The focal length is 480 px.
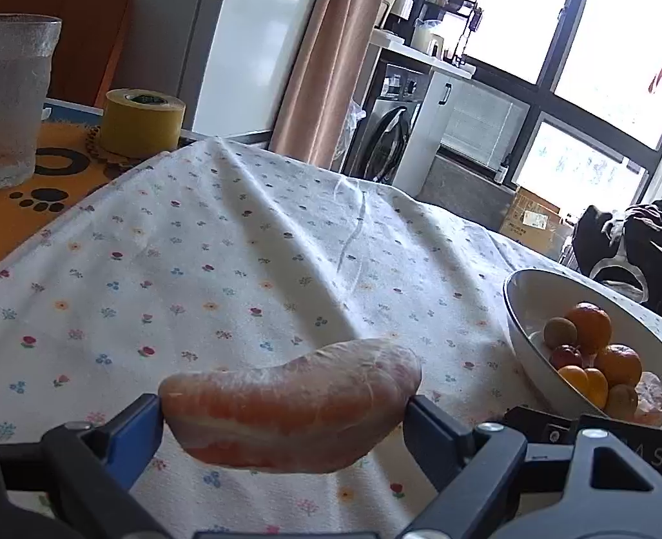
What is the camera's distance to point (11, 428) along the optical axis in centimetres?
14.4

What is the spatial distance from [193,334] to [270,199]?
0.187 meters

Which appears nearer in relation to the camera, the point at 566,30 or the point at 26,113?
the point at 26,113

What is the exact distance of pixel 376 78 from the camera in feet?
5.275

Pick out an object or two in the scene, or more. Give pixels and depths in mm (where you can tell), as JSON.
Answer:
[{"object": "plastic-wrapped peeled citrus segment", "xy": [292, 407], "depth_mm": 120}, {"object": "dark bag", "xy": [639, 252], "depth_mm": 1117}, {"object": "white bowl", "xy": [517, 304]}, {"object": "flowered tablecloth", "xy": [227, 244], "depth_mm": 319}, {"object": "yellow tape roll", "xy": [143, 119], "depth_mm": 398}]

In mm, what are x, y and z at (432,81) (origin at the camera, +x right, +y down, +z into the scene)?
(496, -892, 2125)

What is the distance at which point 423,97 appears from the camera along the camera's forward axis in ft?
6.898

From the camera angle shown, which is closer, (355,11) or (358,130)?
(355,11)

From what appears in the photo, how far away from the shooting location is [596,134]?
7.994 feet

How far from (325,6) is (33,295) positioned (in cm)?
110.7

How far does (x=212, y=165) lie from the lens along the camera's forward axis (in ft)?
1.395

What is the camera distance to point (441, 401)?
255mm

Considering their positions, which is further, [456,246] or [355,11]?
[355,11]

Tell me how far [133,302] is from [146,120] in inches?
9.24

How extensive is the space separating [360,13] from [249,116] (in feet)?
1.412

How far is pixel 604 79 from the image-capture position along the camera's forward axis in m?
2.314

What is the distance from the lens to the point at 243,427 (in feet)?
0.384

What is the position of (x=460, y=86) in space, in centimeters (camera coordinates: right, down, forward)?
(78.6, -108.7, 264.3)
